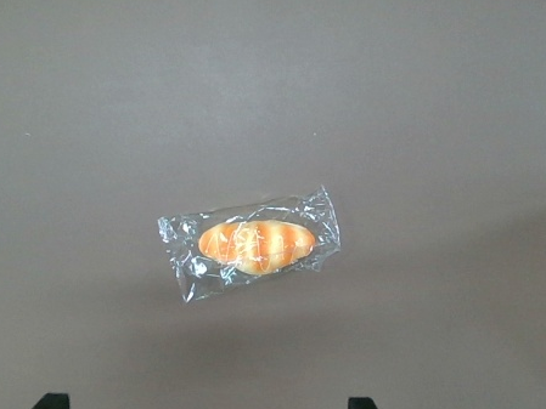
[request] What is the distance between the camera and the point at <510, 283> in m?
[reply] Its depth is about 0.585 meters.
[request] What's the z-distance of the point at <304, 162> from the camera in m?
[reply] Estimated at 0.550 meters.
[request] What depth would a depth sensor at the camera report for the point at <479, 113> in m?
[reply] Close to 0.564 meters.
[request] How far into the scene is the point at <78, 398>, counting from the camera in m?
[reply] About 0.547 meters from the camera.
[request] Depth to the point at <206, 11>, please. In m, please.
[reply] I'd say 0.527 meters.
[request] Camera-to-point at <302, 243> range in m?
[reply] Close to 0.523 meters.
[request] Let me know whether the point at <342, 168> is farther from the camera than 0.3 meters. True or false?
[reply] true
